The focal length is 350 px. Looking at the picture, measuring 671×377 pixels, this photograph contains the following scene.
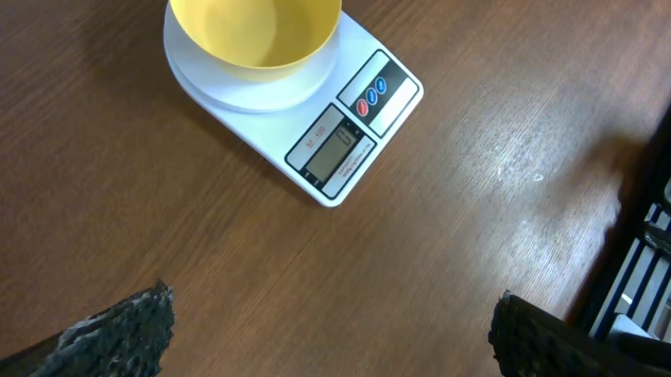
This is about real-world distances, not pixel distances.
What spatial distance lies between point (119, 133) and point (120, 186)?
4.5 centimetres

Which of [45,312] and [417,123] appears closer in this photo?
[45,312]

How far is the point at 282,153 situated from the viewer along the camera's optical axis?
0.289 meters

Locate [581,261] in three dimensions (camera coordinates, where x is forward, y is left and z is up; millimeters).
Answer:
(351, -254, -76)

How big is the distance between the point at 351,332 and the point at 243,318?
0.093 m

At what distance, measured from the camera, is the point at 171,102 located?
0.301 m

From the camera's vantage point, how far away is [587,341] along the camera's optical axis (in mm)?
67

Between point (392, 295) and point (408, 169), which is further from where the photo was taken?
point (408, 169)

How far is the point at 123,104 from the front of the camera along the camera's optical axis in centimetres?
29.4

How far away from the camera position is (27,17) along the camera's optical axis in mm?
291

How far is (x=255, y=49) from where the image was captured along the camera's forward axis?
0.916ft

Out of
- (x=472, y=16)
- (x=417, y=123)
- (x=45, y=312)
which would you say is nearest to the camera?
(x=45, y=312)

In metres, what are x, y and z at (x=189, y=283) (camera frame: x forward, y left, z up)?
(0.280, 0.119, -0.077)

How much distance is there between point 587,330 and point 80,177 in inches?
18.64

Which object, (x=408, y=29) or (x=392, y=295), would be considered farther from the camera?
(x=408, y=29)

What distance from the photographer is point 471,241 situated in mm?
332

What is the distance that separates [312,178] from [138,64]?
7.24 inches

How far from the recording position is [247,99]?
27.8cm

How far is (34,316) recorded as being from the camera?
0.257m

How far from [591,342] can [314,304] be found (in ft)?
0.815

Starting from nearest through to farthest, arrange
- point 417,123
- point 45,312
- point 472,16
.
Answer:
1. point 45,312
2. point 417,123
3. point 472,16

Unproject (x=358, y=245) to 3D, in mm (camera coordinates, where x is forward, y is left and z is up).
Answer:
(311, -20, -52)

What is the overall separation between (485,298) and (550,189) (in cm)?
13.7
